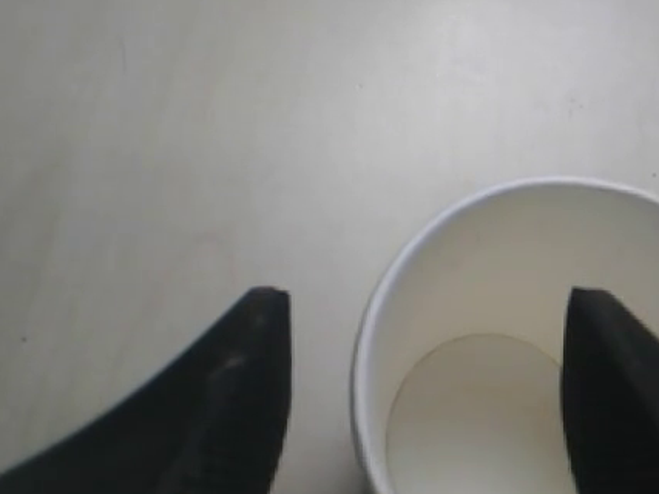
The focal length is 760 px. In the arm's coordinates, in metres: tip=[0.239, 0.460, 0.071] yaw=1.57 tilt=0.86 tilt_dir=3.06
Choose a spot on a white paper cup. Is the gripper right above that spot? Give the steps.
White paper cup: pixel (477, 419)
Where the gripper would land: (393, 417)
Error right in the picture ≈ 0.021 m
Error up in the picture ≈ 0.000 m
Picture right, in the arm's axes = (cos(yaw), sin(yaw)) = (cos(1.57), sin(1.57)) = (0.001, 1.000)
Picture up, in the arm's axes = (-sin(yaw), cos(yaw)) = (-1.000, 0.001)
Move = error right × picture right + error up × picture up = 0.021 × (0.001, 1.000) + 0.000 × (-1.000, 0.001) = (0.000, 0.021) m
Goal = tip + move = (0.239, 0.460) + (0.000, 0.021) = (0.239, 0.481) m
Distance to move = √(0.000² + 0.021²) = 0.021 m
Lined up (within 0.02 m)? 0.021 ≥ 0.02, so no
